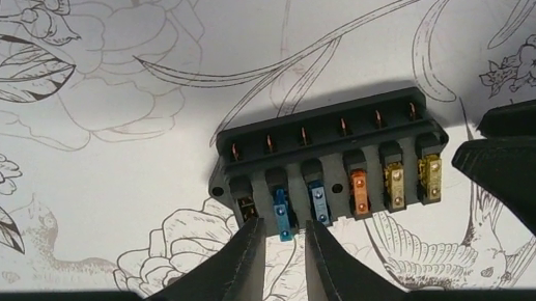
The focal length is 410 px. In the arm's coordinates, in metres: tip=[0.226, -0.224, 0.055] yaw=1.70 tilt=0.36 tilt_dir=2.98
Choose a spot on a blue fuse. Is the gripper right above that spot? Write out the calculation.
Blue fuse: at (280, 194)
Where the gripper would land: (267, 191)
Gap right in the picture ≈ 0.006 m
Gap up in the picture ≈ -0.002 m
Picture right, in the arm's axes = (cos(yaw), sin(yaw)) = (cos(1.70), sin(1.70)) = (-0.129, 0.992)
Picture up, in the arm's axes = (-sin(yaw), cos(yaw)) = (-0.992, -0.129)
Move = gap right × picture right + gap up × picture up = 0.006 × (-0.129, 0.992) + (-0.002) × (-0.992, -0.129) = (0.001, 0.006) m
Goal = tip + move = (0.226, -0.224) + (0.001, 0.006) = (0.227, -0.218) m
Length of the move = √(0.001² + 0.006²) = 0.006 m
Lined up (within 0.02 m)? 0.006 < 0.02, so yes
